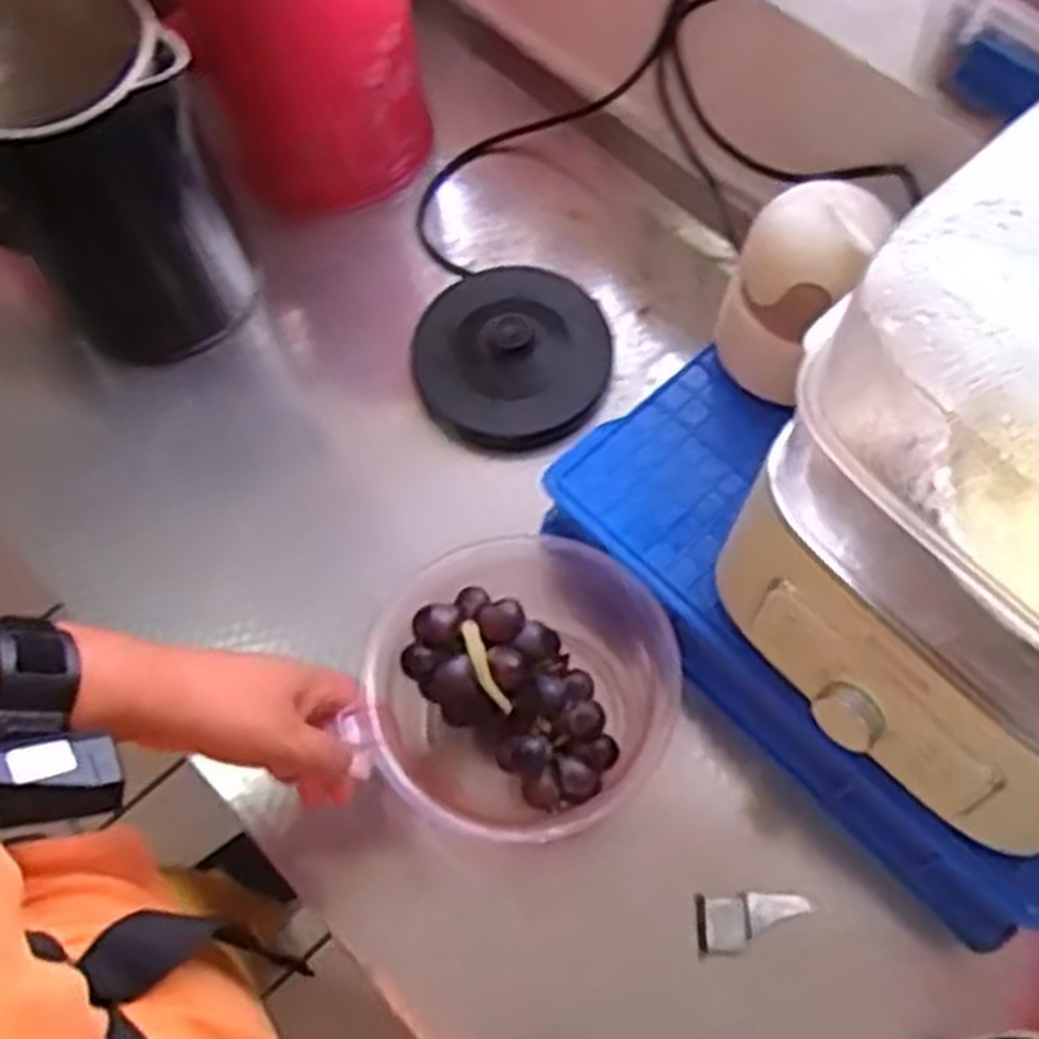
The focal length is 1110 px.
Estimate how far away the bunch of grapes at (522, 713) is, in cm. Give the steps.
Opposite edges: (420, 608), (601, 790)
Physical span ≈ 14.2 cm
Apparent span = √((601 - 420)² + (790 - 608)²) = 257 px
Depth = focal length × physical span / apparent span = 1110 × 14.2 / 257 = 61.3 cm
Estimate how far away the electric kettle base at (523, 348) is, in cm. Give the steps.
Opposite edges: (410, 359), (613, 359)
Physical span ≈ 14.2 cm
Apparent span = 613 - 410 = 203 px
Depth = focal length × physical span / apparent span = 1110 × 14.2 / 203 = 77.6 cm
